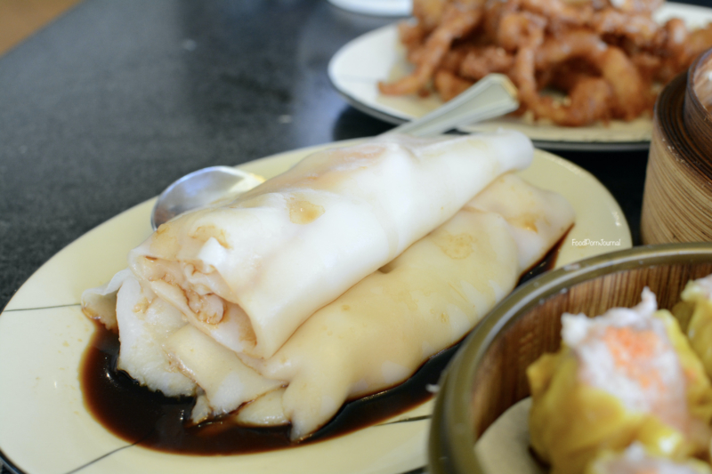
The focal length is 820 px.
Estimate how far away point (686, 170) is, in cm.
22.7
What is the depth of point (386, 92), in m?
0.41
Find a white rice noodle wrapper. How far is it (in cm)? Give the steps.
Position in the image: (314, 230)
Edge pixels: (165, 298), (524, 138)
Size in the image = sqrt((524 - 165)^2 + (298 - 138)^2) = 393 px
True size ≈ 11.5 cm
Depth = focal length * true size / size in the image = 820 * 11.5 / 393 = 24.0 cm
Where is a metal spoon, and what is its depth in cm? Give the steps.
Position in the image: (428, 124)
Edge pixels: (153, 207), (516, 90)
Size in the image = sqrt((516 - 153)^2 + (207 - 90)^2) = 381 px
True size ≈ 15.7 cm
Depth = focal length * true size / size in the image = 820 * 15.7 / 381 = 33.8 cm
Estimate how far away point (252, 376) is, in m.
0.23
